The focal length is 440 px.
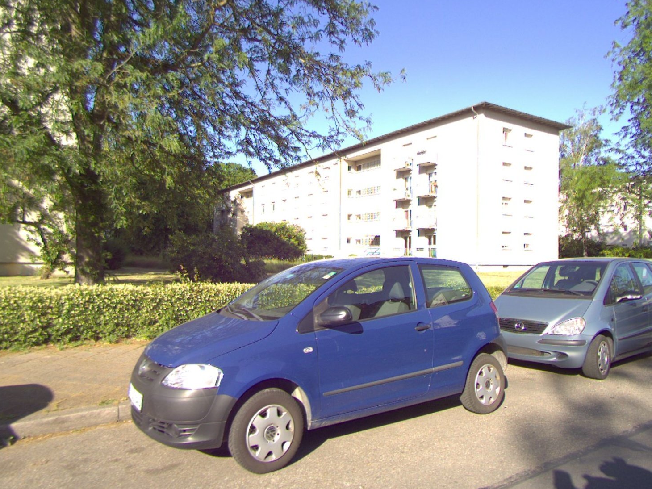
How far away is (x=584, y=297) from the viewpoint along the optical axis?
6.21 m

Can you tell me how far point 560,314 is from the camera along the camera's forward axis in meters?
6.11

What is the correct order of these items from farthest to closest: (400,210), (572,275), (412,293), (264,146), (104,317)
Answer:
(400,210)
(264,146)
(572,275)
(104,317)
(412,293)

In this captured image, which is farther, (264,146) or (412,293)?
(264,146)

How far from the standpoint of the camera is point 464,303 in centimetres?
447

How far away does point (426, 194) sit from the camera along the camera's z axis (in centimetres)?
4008

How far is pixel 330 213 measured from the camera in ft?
172

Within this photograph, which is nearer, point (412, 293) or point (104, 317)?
point (412, 293)

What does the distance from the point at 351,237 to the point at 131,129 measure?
4566 cm

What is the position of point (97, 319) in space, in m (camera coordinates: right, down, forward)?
(-3.64, 1.14, 6.77)

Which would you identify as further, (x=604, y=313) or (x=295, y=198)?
(x=295, y=198)

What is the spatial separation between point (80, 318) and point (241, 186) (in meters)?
70.0

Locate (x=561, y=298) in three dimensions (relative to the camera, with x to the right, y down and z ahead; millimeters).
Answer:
(3292, 721, 6393)

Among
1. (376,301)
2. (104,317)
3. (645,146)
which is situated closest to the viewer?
(376,301)

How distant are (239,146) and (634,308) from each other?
37.2 ft

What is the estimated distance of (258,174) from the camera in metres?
68.5

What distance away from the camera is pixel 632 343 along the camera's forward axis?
6739mm

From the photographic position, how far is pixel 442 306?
4.32 meters

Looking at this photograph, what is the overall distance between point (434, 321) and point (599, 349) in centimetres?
321

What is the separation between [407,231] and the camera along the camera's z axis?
4221cm

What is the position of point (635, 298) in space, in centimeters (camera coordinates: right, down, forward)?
(454, 77, 679)

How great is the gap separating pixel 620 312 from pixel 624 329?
0.23 m

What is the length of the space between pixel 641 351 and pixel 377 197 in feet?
135
